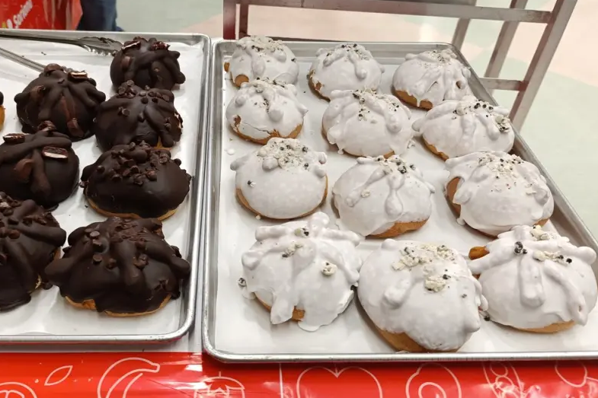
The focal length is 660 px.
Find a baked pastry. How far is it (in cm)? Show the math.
Pixel: (119, 269)
Opposite edges: (46, 270), (190, 269)
Span in the image = √((190 − 46)² + (270 − 269)²) = 144 px
True span ≈ 14.0 cm
Distance from the camera = focal length × true span ÷ span in the image = 660 × 14.0 ÷ 144 = 64.2 cm
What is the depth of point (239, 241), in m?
0.749
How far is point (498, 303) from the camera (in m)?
0.660
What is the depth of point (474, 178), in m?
0.773
